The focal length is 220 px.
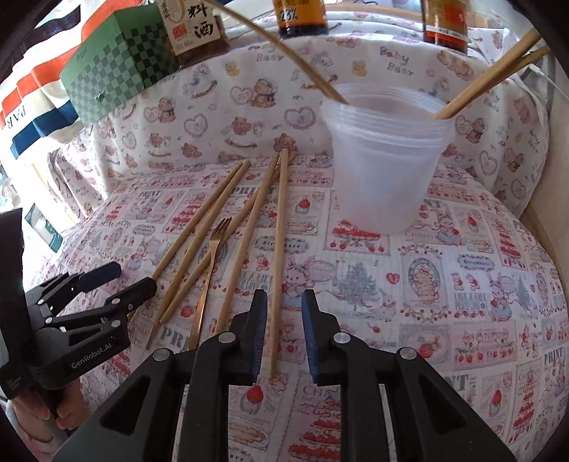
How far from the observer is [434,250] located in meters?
0.150

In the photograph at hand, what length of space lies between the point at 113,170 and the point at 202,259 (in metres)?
0.327

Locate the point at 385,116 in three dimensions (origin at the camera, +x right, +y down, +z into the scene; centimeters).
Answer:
(5.2, -6.4, 9.1)

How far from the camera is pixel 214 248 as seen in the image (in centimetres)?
18.4

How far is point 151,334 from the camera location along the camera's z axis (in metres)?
0.142

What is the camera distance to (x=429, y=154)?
101 mm

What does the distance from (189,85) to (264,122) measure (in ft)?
0.346

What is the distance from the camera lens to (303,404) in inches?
4.03

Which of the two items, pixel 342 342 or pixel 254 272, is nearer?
pixel 342 342

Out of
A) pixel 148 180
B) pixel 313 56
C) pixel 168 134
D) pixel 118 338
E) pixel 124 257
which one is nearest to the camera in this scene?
pixel 118 338

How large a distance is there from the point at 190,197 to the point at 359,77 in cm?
23.7

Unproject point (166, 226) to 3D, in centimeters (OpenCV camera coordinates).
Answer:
(-13.5, -1.5, 22.2)

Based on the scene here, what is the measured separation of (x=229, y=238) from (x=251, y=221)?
0.082ft

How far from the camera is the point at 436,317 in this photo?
0.118 metres

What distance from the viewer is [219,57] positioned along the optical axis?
16.6 cm

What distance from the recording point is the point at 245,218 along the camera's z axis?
208mm

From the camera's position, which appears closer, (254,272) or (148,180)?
(254,272)

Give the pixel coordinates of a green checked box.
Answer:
(124, 74)
